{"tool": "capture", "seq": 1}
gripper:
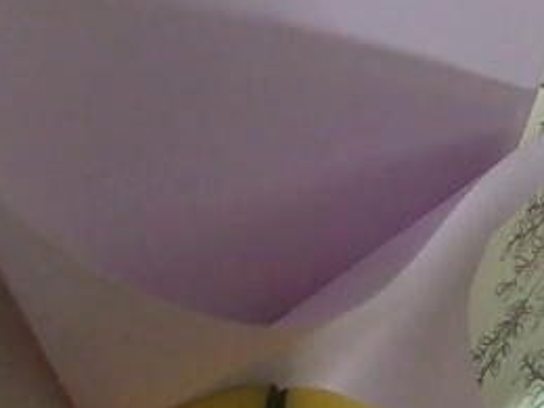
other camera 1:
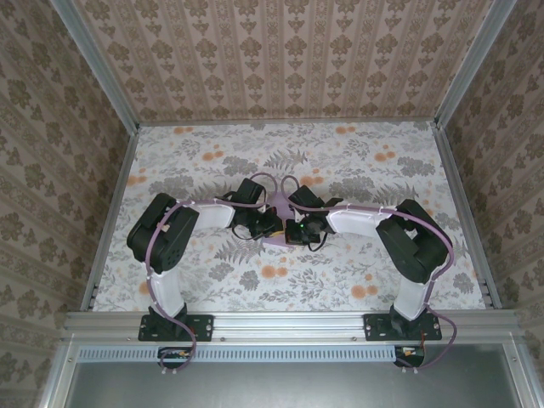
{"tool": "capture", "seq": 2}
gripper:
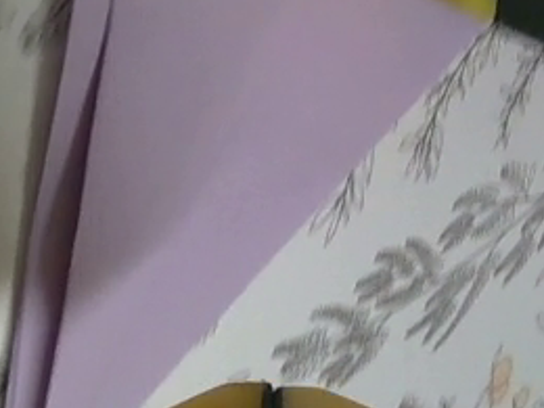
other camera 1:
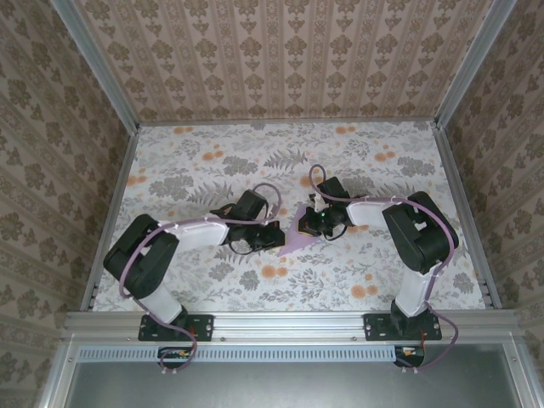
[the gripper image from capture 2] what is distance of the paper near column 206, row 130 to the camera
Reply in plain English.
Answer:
That's 0.122 meters.
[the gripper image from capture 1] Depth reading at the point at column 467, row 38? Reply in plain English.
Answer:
Looks like 0.096 meters.
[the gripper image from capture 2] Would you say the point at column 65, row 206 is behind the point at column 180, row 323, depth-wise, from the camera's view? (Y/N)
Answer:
N
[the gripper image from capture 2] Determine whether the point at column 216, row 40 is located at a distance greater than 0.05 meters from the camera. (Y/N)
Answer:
Y
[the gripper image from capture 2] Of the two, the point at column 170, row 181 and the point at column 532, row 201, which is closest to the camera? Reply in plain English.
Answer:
That's the point at column 170, row 181.
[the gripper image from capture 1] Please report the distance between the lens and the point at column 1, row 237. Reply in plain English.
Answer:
Close to 0.063 meters.
